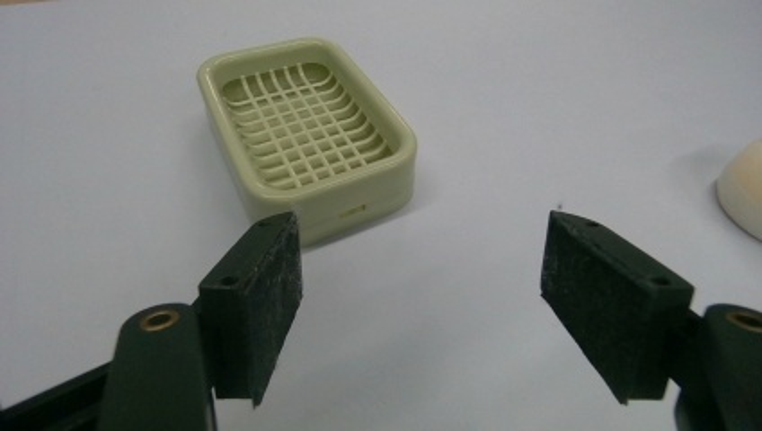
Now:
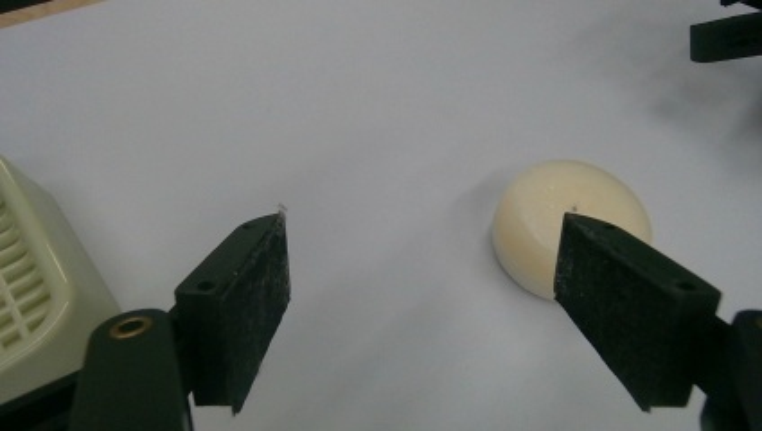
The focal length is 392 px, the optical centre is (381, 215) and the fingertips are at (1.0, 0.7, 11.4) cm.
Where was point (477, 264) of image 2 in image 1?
[702, 209]
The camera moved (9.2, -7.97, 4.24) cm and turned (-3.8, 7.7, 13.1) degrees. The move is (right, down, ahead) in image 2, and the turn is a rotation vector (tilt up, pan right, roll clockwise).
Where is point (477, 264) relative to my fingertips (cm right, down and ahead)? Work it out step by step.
Match in image 1: (702, 209)
Lens distortion: small
With the camera's turn undone = (702, 209) rotated by (3.8, -7.7, -13.1) degrees = (614, 124)
Parallax in y = 124 - 264 = -140 px
Pixels from centre = 124 - 215 = -91 px
Depth = (focal length × move down - pixels from centre × move ahead) / parallax = (392 × (-7.97) - (-91) × 4.24) / (-140) = (-3124.24 - (-385.84)) / (-140) = -2738.4 / (-140) = 19.6 cm
Right of the camera = (x - centre x) × depth / focal length = (477 - 381) × 19.6 / 392 = 4.8 cm
Down from the camera = (y - centre y) × depth / focal length = (264 - 215) × 19.6 / 392 = 2.5 cm
From the fingertips = (right, down, depth) - fingertips = (4.8, 2.5, 19.6) - (1.0, 0.7, 11.4) = (3.8, 1.8, 8.2) cm
Between the fingers? no
